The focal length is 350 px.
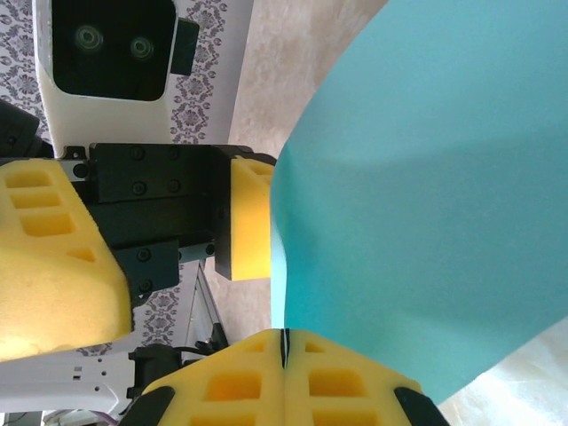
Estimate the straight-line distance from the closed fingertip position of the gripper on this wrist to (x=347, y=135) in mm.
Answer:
75

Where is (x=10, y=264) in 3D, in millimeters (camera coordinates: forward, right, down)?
(76, -60, 10)

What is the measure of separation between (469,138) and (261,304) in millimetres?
368

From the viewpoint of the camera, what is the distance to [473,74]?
0.399 ft

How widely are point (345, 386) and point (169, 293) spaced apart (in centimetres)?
78.9

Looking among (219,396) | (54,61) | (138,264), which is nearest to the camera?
(219,396)

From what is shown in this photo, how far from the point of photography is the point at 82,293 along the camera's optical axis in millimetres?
77

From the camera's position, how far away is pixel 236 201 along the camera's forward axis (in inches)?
6.12

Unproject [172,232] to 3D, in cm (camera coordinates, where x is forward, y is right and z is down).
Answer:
(16.9, -5.4, 0.8)

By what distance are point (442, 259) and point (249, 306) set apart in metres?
0.39

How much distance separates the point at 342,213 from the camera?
0.13 m

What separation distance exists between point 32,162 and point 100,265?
53 mm

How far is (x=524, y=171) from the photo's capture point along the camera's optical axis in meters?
0.12

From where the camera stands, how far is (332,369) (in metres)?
0.07

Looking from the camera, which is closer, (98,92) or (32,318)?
(32,318)

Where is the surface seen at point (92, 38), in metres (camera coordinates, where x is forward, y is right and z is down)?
(0.126, -0.070, -0.065)

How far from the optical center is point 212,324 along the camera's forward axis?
644 millimetres

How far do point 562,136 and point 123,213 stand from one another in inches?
6.71

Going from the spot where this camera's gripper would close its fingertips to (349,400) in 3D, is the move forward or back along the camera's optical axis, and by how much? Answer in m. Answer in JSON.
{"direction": "back", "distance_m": 0.033}

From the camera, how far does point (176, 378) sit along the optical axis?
0.221 feet

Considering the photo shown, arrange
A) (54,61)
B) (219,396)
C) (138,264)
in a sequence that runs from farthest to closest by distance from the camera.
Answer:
(138,264)
(54,61)
(219,396)

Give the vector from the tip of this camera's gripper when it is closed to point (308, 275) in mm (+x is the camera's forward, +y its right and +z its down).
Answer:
(31, 8, -14)

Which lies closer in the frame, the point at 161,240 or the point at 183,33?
the point at 183,33

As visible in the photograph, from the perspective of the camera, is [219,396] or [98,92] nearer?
[219,396]

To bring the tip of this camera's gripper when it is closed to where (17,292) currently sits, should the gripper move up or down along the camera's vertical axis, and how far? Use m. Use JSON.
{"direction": "up", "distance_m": 0.018}

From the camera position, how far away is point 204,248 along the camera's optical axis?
18.6 centimetres
